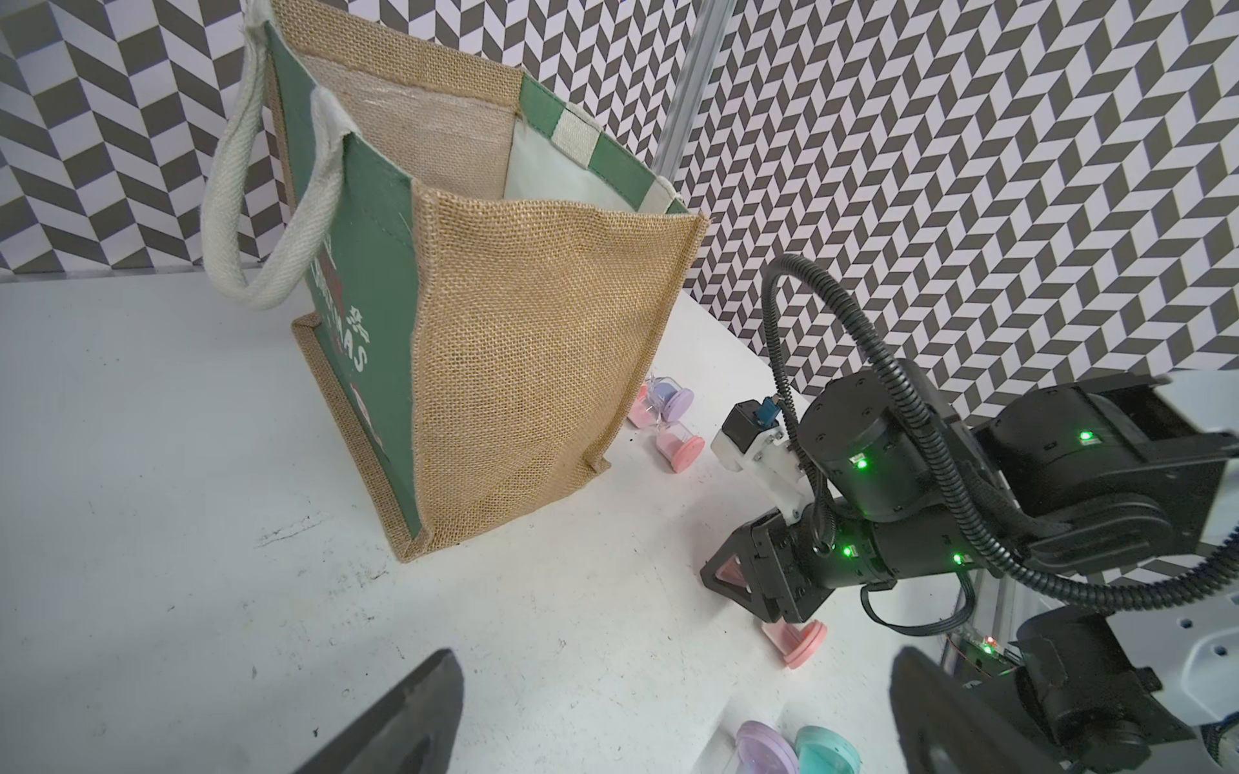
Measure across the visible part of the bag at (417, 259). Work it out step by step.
Real span ≈ 29.7 cm
Endpoints: (344, 436), (499, 64)
Span in the image = √((499 − 344)² + (436 − 64)²) = 403 px
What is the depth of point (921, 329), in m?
0.58
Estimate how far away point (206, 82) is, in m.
0.34
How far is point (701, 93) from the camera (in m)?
0.68
